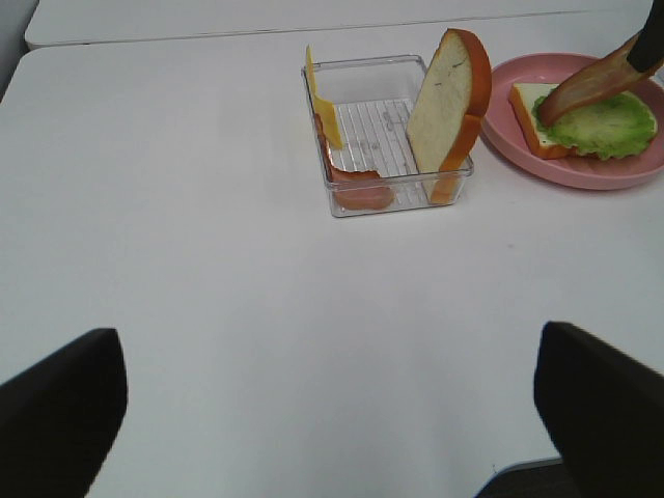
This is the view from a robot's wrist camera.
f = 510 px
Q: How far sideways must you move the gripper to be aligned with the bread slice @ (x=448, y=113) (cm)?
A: Close to 10.8 cm right.
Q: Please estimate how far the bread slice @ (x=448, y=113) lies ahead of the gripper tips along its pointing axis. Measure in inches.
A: 13.8 in more.
